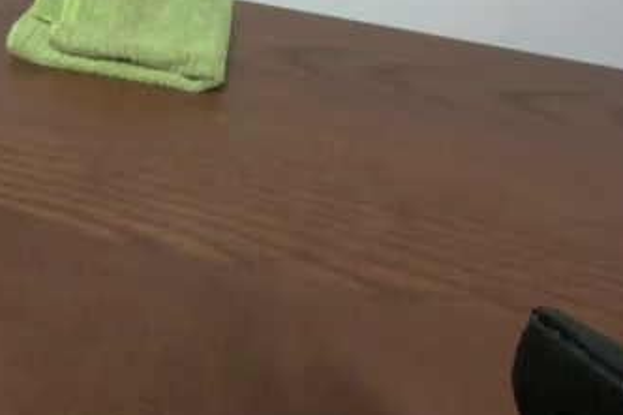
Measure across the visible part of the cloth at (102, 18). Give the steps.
Real size ≈ 16.0 cm
Opposite edges: (32, 6), (228, 41)
Size in the image = √((228 - 32)² + (41 - 6)²) = 199 px
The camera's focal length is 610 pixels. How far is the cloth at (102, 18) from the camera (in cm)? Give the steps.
Distance = focal length × real size / size in the image = 610 × 16.0 / 199 = 49.0 cm
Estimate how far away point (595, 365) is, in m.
0.076
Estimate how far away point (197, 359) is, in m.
0.276
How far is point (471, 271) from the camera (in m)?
0.342
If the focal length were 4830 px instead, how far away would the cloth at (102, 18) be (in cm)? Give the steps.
Distance = focal length × real size / size in the image = 4830 × 16.0 / 199 = 388.3 cm
